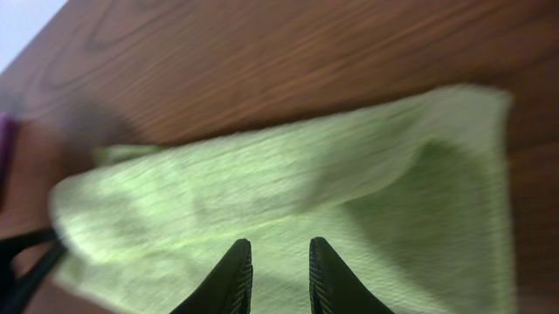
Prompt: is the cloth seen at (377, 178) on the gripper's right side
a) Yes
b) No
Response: a

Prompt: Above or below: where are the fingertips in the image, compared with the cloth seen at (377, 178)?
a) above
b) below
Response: b

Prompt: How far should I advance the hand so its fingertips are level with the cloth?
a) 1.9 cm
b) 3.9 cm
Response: b

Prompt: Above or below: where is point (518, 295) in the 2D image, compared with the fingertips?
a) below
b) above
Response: a

